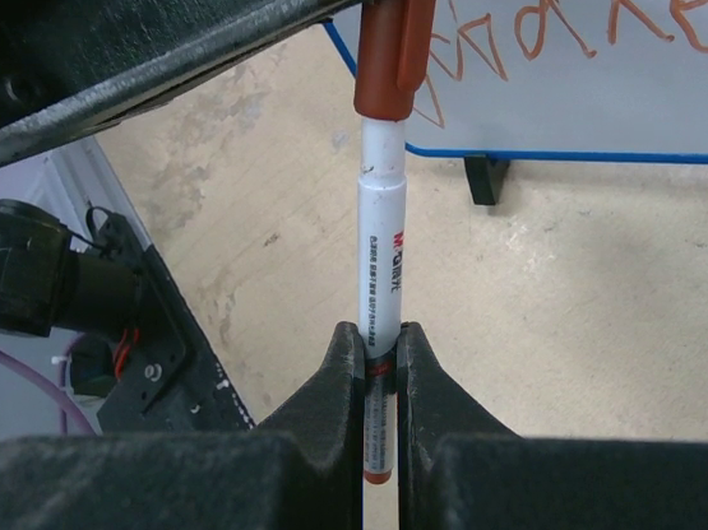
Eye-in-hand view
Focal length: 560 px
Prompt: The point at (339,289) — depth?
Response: 14.4 inches

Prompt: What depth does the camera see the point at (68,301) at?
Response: 16.7 inches

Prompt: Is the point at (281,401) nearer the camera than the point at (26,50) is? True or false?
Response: false

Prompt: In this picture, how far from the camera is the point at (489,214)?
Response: 12.3 inches

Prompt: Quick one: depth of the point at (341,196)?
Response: 15.2 inches

